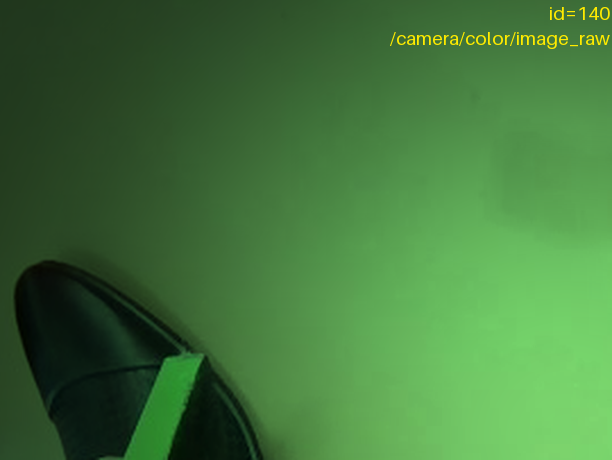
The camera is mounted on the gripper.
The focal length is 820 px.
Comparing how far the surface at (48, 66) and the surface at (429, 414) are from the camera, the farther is the surface at (48, 66).
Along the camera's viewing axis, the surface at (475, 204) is 33 cm out.
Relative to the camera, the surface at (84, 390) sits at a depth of 38 cm.
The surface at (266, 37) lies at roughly 36 cm from the camera.
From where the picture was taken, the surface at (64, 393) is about 39 cm away.
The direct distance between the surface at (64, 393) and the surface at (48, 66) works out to 17 cm.
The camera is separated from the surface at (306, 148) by 36 cm.
